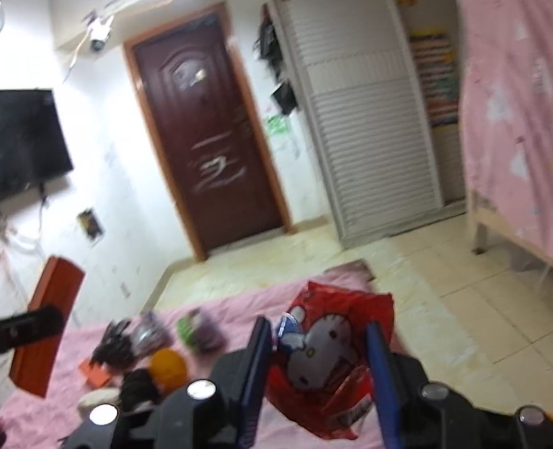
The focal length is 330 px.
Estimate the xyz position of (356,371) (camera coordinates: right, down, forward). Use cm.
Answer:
(2.8, 5.3, 10.7)

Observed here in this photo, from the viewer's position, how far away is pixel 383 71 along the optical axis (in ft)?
6.038

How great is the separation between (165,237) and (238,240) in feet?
2.181

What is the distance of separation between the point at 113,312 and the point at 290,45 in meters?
1.938

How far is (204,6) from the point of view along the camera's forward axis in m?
2.200

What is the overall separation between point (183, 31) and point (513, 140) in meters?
2.541

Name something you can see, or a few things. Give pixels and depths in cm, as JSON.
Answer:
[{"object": "red cartoon-printed snack bag", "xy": [333, 359], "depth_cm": 11.0}]

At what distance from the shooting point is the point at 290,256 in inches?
93.75

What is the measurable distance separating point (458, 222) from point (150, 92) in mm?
2615

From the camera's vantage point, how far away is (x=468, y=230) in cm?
161.9

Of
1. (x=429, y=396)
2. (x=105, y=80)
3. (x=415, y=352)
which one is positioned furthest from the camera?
(x=105, y=80)

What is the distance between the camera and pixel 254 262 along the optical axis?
2.518 m

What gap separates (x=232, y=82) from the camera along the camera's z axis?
2.553 meters

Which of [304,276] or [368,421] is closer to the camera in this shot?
[368,421]

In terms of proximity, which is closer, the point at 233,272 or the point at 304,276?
the point at 304,276

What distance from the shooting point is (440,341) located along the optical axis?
3.768 ft

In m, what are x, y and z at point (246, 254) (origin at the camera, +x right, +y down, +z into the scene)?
(-0.245, 0.241, 2.698)

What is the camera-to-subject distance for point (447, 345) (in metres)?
1.110
